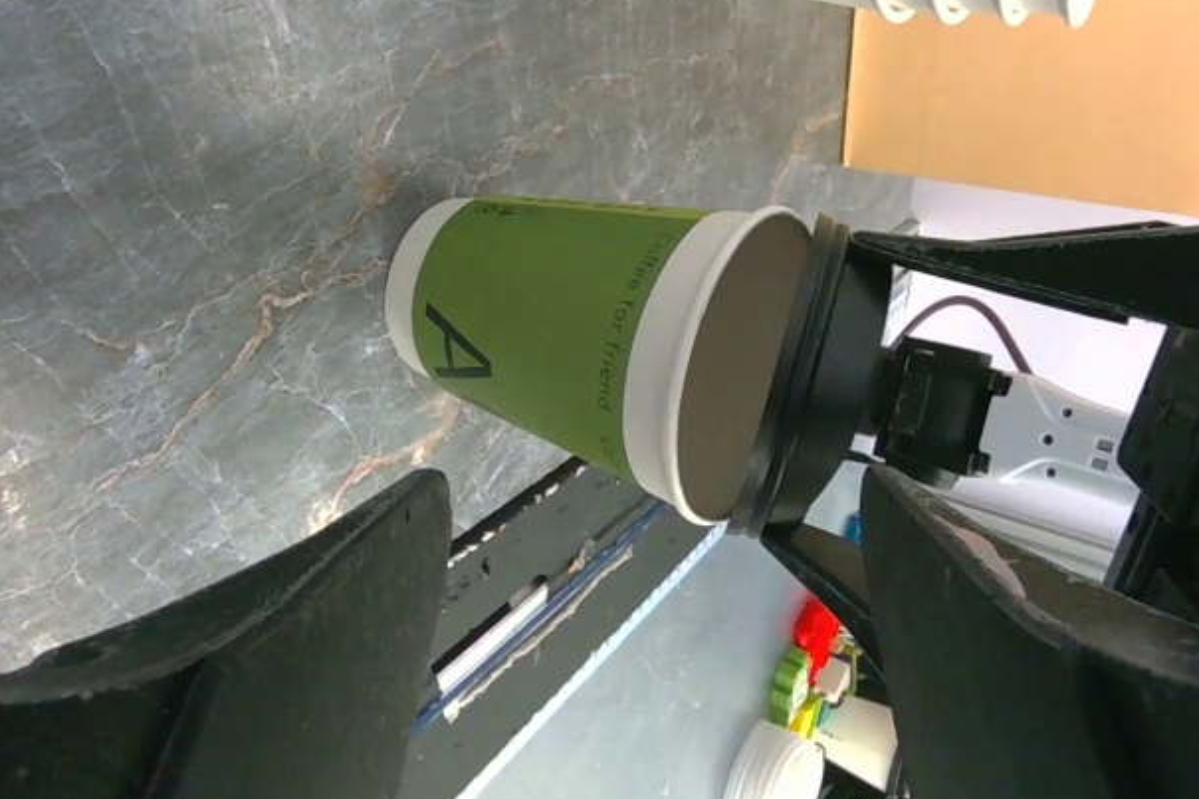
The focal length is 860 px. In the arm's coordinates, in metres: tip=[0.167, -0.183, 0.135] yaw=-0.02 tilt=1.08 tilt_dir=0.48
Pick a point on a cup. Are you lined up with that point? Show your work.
Cup: at (593, 316)
Where the gripper would land if it went straight down: (199, 329)
Offset right in the picture ≈ 0.054 m
Offset up in the picture ≈ 0.001 m
Picture right, in the arm's axes = (cos(yaw), sin(yaw)) = (cos(-0.02), sin(-0.02)) = (1.000, -0.020)
Picture up, in the arm's axes = (-sin(yaw), cos(yaw)) = (0.020, 1.000)
Move = offset right × picture right + offset up × picture up = 0.054 × (1.000, -0.020) + 0.001 × (0.020, 1.000) = (0.054, 0.000) m
Goal = tip + move = (0.167, -0.183) + (0.054, 0.000) = (0.221, -0.183) m
Distance to move = √(0.054² + 0.000²) = 0.054 m
Lined up (within 0.02 m)? 0.054 ≥ 0.02, so no
